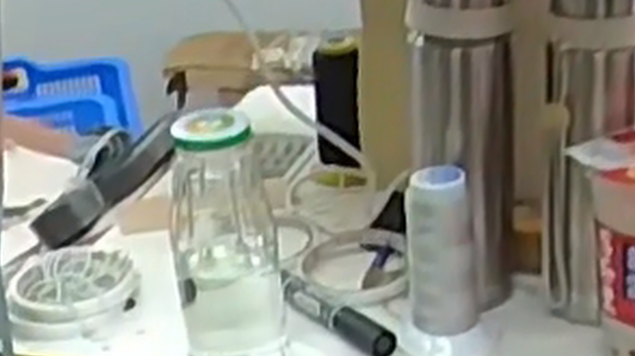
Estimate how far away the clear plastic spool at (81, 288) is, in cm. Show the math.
Endpoints: (5, 293), (139, 293)
Physical size ≈ 9.6 cm
Size in pixels = 139 − 5 = 134 px
Focal length ≈ 1200 px
Depth = focal length × physical size ÷ size in pixels = 1200 × 9.6 ÷ 134 = 86.0 cm
